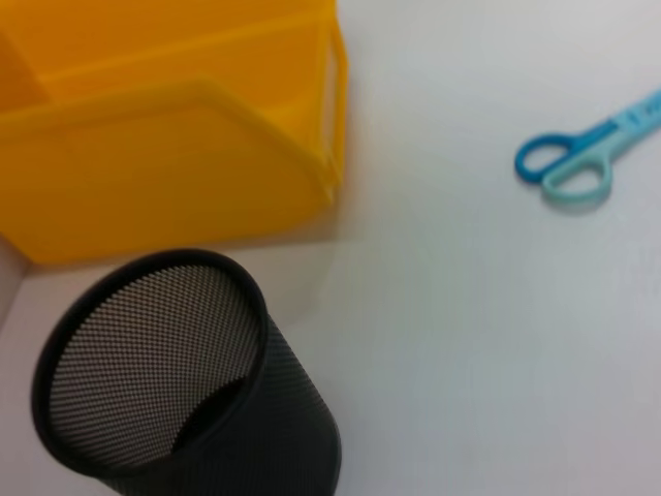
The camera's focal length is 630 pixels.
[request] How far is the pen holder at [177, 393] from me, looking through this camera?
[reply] 11.0 inches
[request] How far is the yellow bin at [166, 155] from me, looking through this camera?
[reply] 12.2 inches
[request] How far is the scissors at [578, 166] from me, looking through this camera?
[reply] 13.2 inches
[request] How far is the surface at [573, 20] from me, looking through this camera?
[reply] 16.5 inches
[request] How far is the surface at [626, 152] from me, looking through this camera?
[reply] 13.3 inches
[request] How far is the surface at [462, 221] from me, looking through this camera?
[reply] 13.4 inches
